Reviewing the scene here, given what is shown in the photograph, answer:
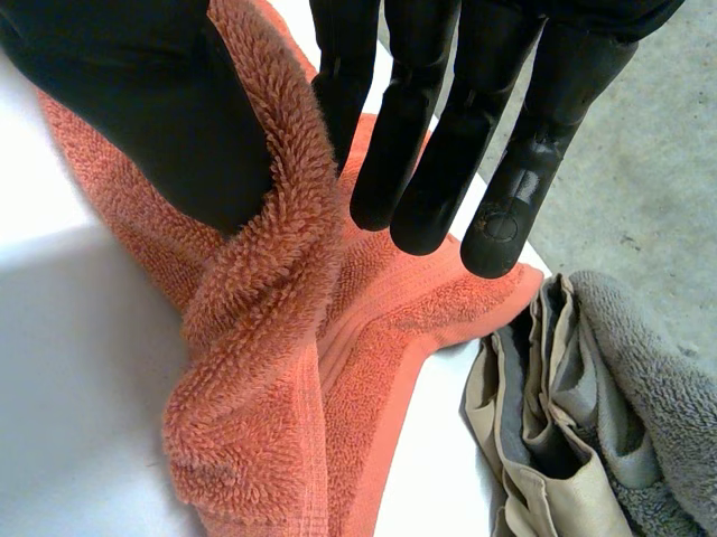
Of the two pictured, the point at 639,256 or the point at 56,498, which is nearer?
the point at 56,498

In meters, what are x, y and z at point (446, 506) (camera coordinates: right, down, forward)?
(0.044, 0.116, 0.210)

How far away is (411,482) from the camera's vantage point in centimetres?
20.4

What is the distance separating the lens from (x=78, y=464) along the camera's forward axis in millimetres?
119

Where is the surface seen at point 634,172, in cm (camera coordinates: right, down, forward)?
(36.6, -12.0, 57.2)

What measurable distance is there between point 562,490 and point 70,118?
0.254m

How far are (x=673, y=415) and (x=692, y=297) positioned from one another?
1.614 feet

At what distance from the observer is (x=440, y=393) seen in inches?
10.15

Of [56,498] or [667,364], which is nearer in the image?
[56,498]

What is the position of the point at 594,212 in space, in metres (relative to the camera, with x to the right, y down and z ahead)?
(0.331, -0.073, 0.605)

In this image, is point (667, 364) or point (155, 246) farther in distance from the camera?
point (667, 364)

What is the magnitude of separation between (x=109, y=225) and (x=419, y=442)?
172 mm

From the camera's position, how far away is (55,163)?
6.22 inches

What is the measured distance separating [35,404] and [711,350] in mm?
733

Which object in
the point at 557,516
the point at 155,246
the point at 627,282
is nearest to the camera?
the point at 155,246

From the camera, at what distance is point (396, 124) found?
133mm

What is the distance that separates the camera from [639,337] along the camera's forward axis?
24.4cm

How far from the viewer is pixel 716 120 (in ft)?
1.710

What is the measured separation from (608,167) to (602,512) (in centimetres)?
50.7

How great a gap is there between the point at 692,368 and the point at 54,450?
260 mm

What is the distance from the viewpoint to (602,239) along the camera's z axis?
0.610m

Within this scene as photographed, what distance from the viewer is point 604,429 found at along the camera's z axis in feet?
0.709

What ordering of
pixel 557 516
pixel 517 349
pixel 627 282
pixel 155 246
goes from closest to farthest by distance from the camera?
pixel 155 246
pixel 557 516
pixel 517 349
pixel 627 282
